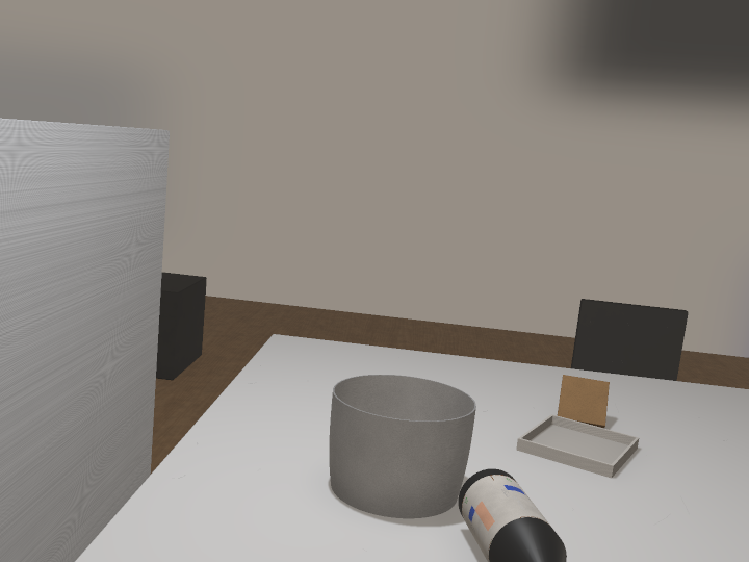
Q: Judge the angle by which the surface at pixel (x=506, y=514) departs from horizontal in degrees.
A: 30 degrees
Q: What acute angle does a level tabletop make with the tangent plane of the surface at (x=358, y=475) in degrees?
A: 85 degrees
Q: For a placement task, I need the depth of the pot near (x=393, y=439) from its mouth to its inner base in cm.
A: 10.7 centimeters
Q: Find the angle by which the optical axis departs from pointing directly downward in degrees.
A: 80 degrees
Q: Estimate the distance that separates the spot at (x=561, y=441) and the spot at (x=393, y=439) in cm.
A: 39.2 centimeters
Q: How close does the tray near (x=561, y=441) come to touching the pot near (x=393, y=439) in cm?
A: 15.8 centimeters
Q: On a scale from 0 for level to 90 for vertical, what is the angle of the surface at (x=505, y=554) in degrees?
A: 72 degrees
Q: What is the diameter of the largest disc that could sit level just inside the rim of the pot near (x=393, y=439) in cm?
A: 16.0 centimeters
